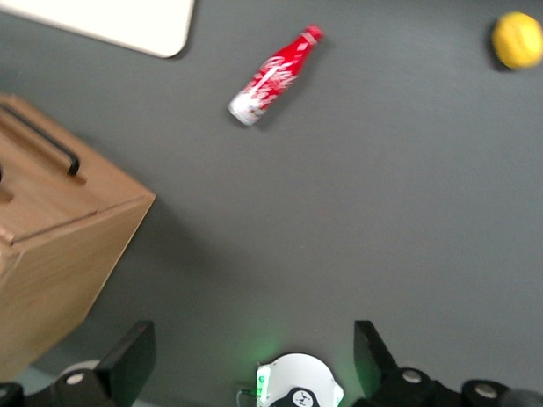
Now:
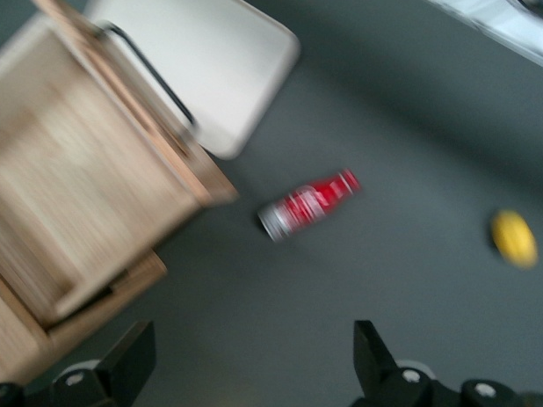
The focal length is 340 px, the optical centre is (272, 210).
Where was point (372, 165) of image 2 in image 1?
[337, 13]
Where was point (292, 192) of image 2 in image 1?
[258, 72]
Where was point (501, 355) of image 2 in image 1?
[537, 190]
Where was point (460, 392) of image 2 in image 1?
on the gripper
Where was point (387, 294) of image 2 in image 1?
[391, 156]
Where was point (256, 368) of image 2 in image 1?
[275, 276]
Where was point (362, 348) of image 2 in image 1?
on the gripper
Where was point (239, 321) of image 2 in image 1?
[244, 231]
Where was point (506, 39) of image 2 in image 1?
out of view
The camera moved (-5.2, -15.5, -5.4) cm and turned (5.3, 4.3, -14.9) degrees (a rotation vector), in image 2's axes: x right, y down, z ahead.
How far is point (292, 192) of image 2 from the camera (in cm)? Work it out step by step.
Match in image 1: (258, 72)
Lens distortion: small
Corrected for the turn = (258, 72) rotated by (-5.3, -4.3, 14.9) degrees = (264, 105)
Parallax in y = 105 - 192 = -87 px
Pixels from centre = 105 - 210 = -105 px
Depth = (focal length * move down - pixels from centre * move ahead) / parallax = (340 * (-15.5) - (-105) * (-5.4)) / (-87) = (-5270 - 567) / (-87) = -5837 / (-87) = 67.1 cm
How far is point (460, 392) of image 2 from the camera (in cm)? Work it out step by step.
Match in image 1: it moves with the camera, so can't triangulate
Depth: about 9.4 cm
